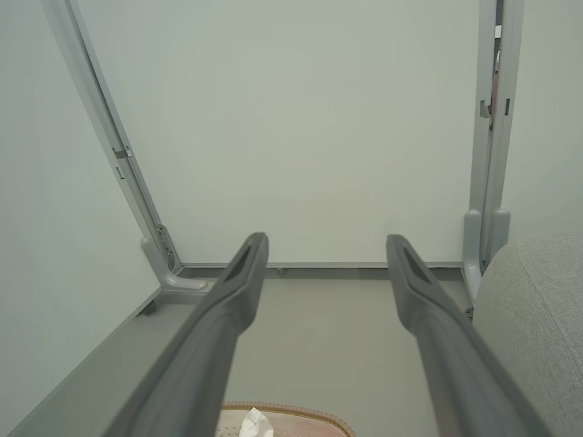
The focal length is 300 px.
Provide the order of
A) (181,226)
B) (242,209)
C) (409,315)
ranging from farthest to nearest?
1. (181,226)
2. (242,209)
3. (409,315)

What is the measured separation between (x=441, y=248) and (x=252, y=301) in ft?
2.710

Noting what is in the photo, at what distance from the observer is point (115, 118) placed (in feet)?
2.947

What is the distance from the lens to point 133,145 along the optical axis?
943mm

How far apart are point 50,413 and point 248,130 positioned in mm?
869

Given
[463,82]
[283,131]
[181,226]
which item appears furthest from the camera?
[181,226]

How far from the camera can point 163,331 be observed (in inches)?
36.74

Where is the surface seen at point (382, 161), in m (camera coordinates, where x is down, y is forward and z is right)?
(-0.146, 0.744, 0.231)

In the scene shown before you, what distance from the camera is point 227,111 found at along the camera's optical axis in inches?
31.72

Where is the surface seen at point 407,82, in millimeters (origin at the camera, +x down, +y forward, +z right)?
(-309, 651, 262)

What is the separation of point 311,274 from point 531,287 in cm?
72.0

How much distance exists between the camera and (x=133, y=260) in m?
0.897

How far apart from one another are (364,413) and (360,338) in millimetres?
187

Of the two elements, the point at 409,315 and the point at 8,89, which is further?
the point at 8,89

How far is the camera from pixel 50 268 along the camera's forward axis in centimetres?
69.3

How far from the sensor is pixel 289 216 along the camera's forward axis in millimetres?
896

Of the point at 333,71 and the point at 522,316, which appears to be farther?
the point at 333,71

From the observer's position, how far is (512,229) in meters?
0.715

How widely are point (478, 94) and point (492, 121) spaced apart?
0.238ft

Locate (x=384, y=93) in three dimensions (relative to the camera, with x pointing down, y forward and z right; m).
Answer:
(-0.291, 0.676, 0.215)

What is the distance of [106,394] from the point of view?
0.767 m

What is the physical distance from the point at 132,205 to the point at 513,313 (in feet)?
3.076

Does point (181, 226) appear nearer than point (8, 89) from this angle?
No
